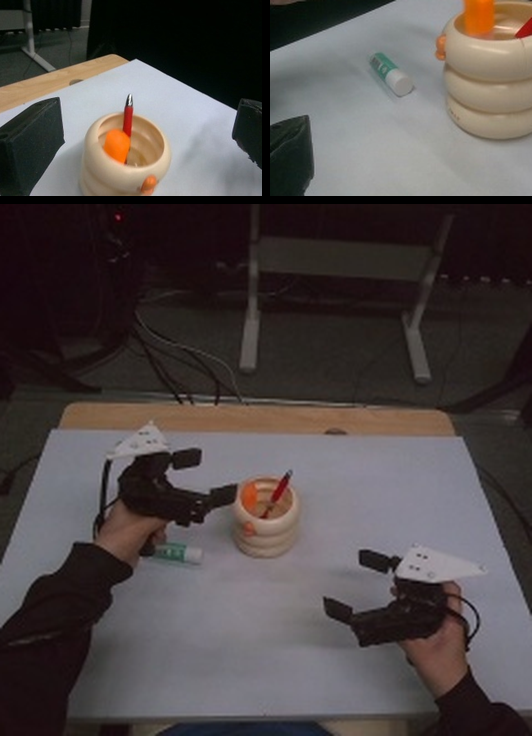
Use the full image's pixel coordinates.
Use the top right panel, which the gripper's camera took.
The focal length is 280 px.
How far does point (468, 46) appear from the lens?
0.207m

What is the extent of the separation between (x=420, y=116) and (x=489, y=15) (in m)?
0.123

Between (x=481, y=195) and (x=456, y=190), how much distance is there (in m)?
0.020

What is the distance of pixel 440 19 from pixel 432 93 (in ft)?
0.721

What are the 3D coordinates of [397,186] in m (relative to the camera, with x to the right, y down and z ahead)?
(-0.003, 0.076, 0.233)

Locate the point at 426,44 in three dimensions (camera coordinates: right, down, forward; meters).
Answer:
(0.040, -0.082, 0.430)

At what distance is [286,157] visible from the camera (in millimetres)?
73

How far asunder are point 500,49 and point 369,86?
206mm

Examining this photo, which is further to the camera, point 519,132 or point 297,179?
point 519,132

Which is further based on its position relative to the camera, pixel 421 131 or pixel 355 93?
pixel 355 93

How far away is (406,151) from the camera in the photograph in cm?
26.3

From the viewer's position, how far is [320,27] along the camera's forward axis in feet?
2.129

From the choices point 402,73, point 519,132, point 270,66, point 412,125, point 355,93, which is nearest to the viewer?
point 519,132

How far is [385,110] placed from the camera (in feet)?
1.046

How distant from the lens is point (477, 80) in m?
0.218

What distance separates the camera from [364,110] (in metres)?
0.326

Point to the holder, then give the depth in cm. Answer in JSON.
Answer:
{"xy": [503, 68], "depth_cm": 19.8}

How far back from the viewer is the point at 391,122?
0.301 metres
